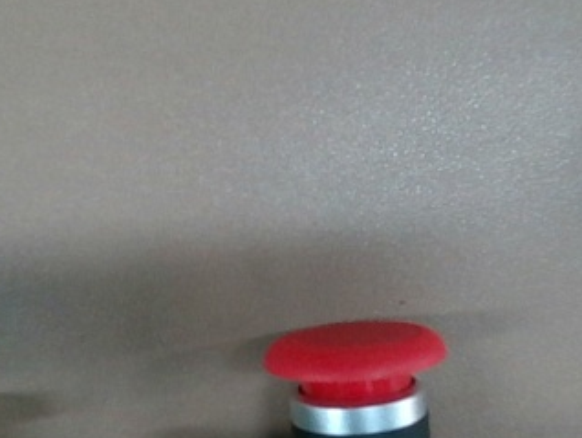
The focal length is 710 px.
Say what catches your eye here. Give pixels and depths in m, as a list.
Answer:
- red button (355, 358): 0.150 m

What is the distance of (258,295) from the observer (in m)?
0.17

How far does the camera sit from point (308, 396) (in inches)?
6.10

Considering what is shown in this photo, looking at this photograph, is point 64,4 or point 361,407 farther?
point 64,4

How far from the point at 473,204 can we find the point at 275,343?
5.8 cm

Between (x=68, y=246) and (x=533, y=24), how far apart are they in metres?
0.12

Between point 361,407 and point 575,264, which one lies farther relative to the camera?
point 575,264

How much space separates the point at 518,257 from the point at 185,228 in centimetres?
8.1

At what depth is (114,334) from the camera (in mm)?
174

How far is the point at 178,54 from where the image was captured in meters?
0.17

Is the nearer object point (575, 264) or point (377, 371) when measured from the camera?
point (377, 371)

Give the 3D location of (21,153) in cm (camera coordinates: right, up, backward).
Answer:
(-6.6, 1.6, -17.4)

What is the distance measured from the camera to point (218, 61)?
0.17 metres

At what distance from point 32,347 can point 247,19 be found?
96 millimetres

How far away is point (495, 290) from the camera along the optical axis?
0.17 metres

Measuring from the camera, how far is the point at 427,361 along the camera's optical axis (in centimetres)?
15.2

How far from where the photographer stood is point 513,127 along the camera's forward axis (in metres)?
0.17

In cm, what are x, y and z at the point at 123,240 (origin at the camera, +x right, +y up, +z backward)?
(-4.1, -0.5, -17.3)
